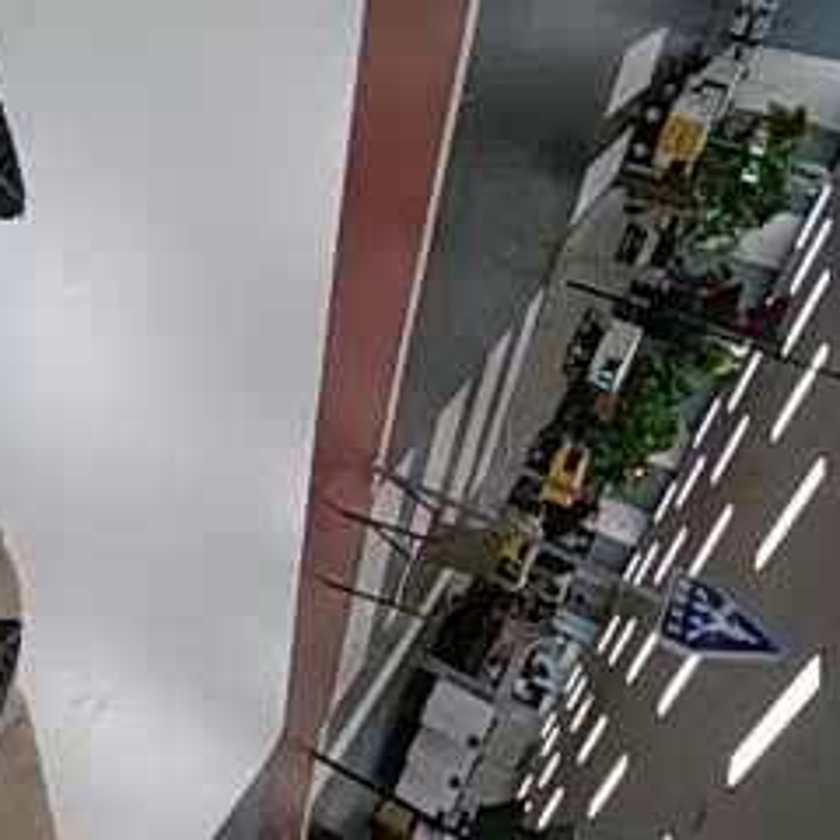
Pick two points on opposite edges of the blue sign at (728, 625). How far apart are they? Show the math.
Physical span ≈ 45.6 cm
Edge pixels: (665, 609), (773, 637)
Apparent span = sqrt((773 - 665)^2 + (637 - 609)^2) = 112 px
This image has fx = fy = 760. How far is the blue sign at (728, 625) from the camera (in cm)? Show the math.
Distance = focal length * physical span / apparent span = 760 * 45.6 / 112 = 309.4 cm
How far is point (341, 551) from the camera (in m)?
4.02
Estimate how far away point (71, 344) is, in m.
0.37
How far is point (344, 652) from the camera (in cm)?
484.1
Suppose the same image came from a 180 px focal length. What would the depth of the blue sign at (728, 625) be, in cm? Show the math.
Distance = focal length * physical span / apparent span = 180 * 45.6 / 112 = 73.3 cm
